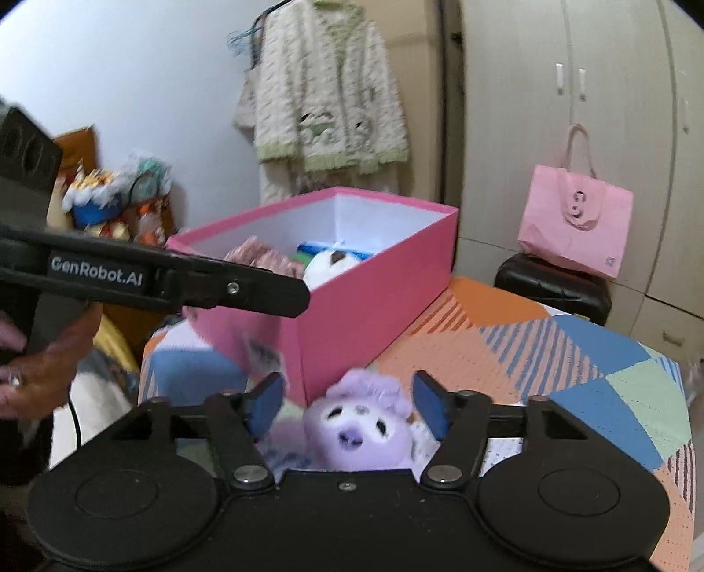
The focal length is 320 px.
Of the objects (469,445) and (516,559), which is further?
(469,445)

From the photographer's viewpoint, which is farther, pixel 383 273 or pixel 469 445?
pixel 383 273

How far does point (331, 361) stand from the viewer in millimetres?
250

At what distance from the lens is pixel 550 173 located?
74.8cm

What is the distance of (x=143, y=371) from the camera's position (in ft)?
1.018

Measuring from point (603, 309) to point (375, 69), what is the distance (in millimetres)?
1050

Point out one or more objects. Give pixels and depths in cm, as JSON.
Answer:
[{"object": "patchwork blanket", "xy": [550, 361], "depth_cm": 29.4}, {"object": "pink box", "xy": [379, 303], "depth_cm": 28.1}]

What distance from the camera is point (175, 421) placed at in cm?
8.0

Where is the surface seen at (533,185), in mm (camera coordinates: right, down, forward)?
(534, -344, 779)

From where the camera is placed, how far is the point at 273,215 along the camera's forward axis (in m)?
0.410

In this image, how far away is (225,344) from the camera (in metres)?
0.298

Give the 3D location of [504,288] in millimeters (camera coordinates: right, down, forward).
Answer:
(438, -50, 838)

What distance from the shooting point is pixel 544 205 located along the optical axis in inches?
30.03

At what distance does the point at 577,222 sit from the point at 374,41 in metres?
0.905

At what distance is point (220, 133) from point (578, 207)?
1440mm

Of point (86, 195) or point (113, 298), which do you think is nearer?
point (113, 298)

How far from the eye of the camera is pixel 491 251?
1025mm

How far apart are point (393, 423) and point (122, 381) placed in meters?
0.841
